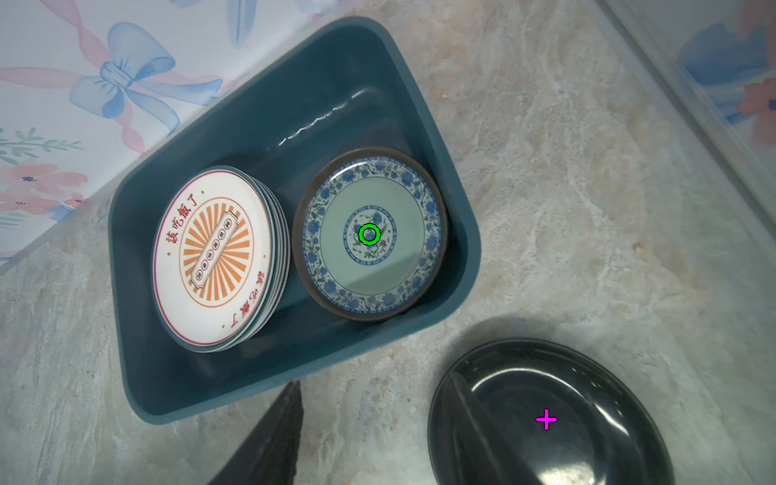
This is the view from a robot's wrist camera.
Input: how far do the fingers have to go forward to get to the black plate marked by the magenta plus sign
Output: 0.066 m
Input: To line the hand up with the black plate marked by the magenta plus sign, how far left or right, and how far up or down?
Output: right 0.131 m, down 0.116 m
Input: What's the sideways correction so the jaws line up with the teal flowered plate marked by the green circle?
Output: left 0.004 m
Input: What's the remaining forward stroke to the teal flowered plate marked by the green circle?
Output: 0.175 m
